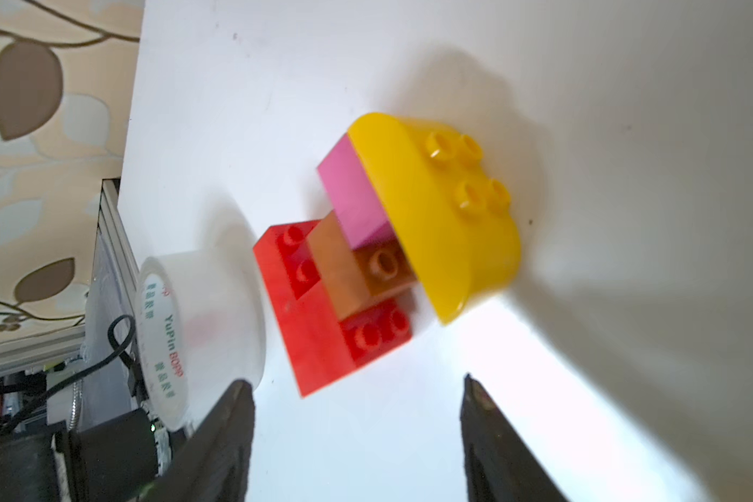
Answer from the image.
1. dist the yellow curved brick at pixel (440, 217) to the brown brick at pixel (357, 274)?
Roughly 3.4 centimeters
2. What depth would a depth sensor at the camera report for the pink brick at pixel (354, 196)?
Roughly 10.9 centimeters
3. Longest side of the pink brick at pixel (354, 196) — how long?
Roughly 3.0 centimeters
